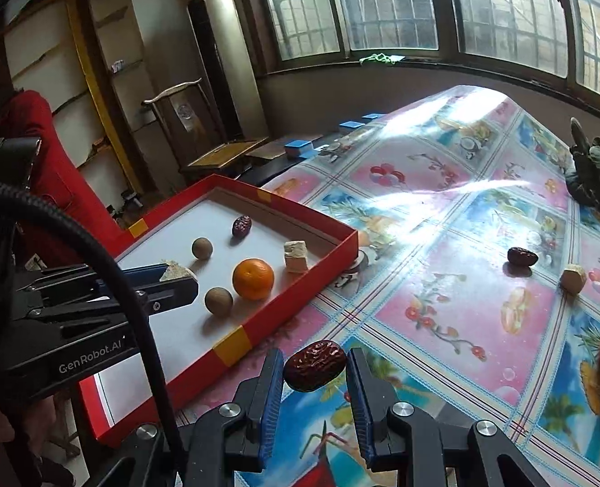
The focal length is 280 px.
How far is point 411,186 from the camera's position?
329 mm

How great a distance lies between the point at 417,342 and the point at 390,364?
0.026 meters

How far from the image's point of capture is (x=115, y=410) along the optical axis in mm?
159

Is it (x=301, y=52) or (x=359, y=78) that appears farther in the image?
(x=301, y=52)

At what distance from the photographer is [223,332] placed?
0.203 meters

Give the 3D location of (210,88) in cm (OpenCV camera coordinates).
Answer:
(-59.4, -105.8, 159.6)

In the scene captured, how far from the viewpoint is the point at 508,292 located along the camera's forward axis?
18.4cm

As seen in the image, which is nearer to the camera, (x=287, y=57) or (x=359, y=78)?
(x=359, y=78)

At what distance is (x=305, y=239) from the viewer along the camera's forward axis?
0.276m

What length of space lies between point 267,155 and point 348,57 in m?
0.820

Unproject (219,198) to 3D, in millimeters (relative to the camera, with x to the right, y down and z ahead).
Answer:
(-113, -66, 383)

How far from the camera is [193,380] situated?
158 millimetres

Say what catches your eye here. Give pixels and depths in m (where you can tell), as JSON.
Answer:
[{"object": "tray", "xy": [289, 301], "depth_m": 0.199}, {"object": "pale chunk", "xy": [574, 279]}, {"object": "dark red date", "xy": [314, 364], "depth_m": 0.108}]

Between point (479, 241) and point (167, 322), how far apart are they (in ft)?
1.004

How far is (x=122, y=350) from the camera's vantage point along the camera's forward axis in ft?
0.319

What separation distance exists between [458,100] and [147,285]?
0.563 m

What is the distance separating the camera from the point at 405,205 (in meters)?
0.305

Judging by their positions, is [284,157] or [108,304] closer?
[108,304]
